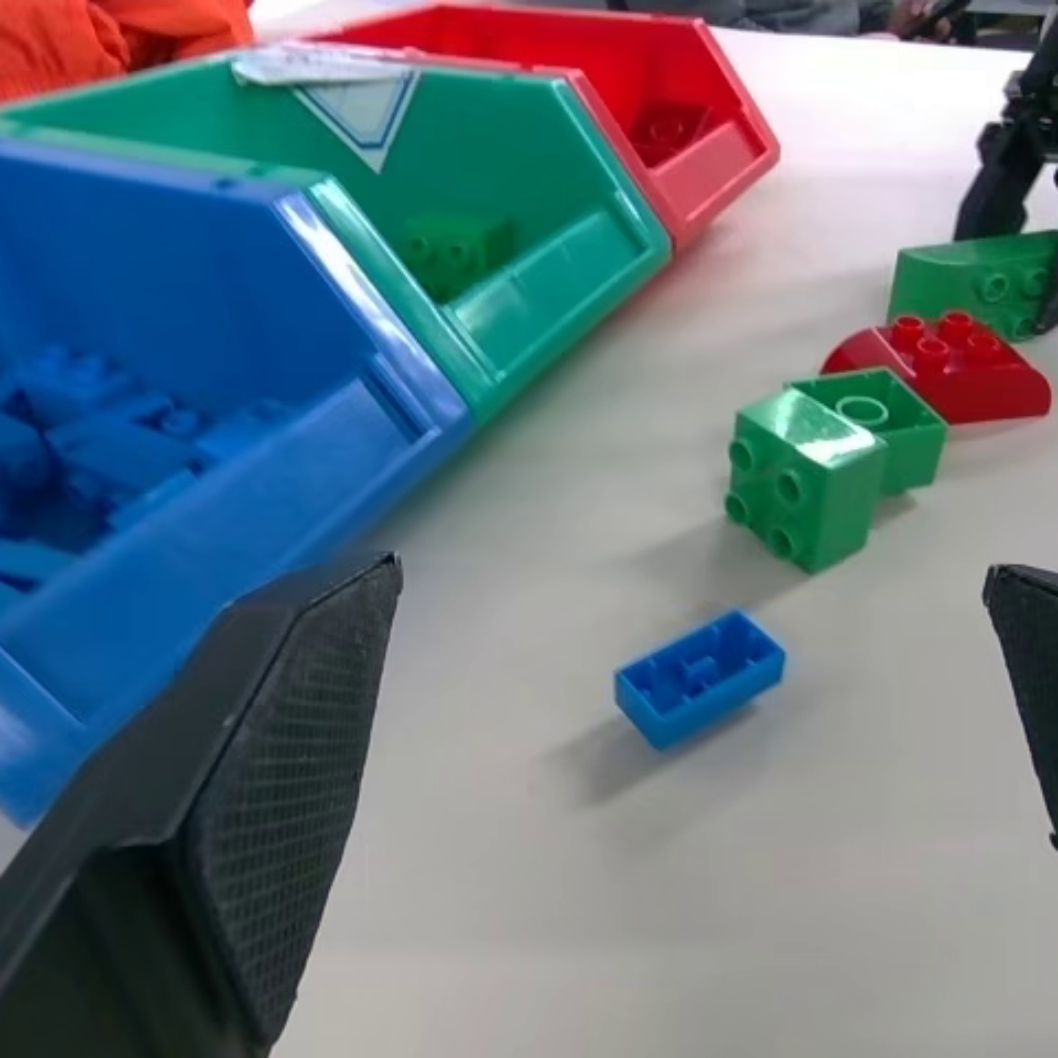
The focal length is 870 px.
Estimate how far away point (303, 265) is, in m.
0.188
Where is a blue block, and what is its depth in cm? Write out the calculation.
Pixel: (699, 677)
Edges: (629, 718), (775, 640)
Apparent span = sqrt((775 - 629)**2 + (718 - 640)**2) = 166 px
Physical span ~ 3.3 cm
Depth = focal length * physical span / apparent span = 870 * 3.3 / 166 = 17.3 cm
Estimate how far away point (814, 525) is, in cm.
20.2
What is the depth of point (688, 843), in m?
0.155
